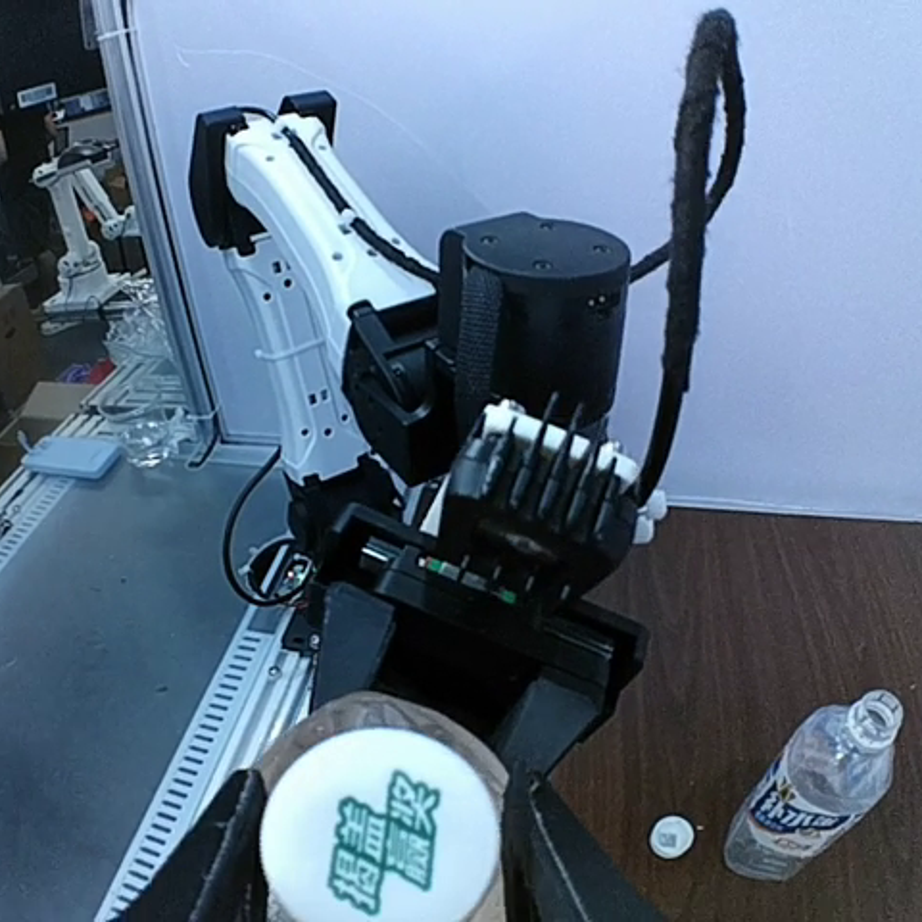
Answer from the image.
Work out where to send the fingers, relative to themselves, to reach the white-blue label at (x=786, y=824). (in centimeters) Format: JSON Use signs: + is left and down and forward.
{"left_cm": -23.6, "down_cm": 22.4, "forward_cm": 11.4}
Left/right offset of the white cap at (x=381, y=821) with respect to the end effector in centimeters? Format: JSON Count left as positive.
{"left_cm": 0.1}
